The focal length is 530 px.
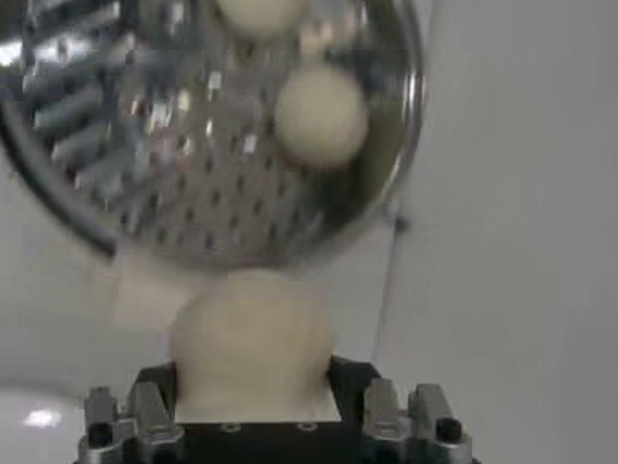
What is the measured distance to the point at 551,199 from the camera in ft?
1.740

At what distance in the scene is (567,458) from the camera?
1.454 feet

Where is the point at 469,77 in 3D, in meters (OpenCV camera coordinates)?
(0.185, -0.181, 0.662)

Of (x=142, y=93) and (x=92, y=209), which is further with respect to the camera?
(x=142, y=93)

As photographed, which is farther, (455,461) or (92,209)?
(92,209)

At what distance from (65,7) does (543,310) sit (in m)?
0.456

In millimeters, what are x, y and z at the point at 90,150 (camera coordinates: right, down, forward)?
(-145, -55, 337)

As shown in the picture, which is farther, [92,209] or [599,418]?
[599,418]

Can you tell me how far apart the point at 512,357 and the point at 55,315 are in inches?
16.40

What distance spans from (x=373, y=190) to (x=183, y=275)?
15.1 cm

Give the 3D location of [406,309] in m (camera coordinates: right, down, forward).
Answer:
(0.111, 0.090, 0.635)

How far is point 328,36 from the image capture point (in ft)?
1.434

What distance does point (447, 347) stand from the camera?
565 mm

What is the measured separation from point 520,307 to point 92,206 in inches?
15.43

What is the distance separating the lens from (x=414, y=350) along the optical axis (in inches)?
23.52

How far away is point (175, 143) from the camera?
0.371 m

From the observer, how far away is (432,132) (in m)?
0.683

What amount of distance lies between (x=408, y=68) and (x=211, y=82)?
0.145m

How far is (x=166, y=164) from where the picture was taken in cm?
36.6

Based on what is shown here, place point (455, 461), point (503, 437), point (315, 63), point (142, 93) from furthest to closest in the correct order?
point (503, 437) → point (315, 63) → point (142, 93) → point (455, 461)

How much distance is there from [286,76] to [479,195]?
281 mm

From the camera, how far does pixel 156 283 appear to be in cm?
30.1

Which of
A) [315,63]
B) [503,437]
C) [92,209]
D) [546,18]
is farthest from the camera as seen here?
[546,18]
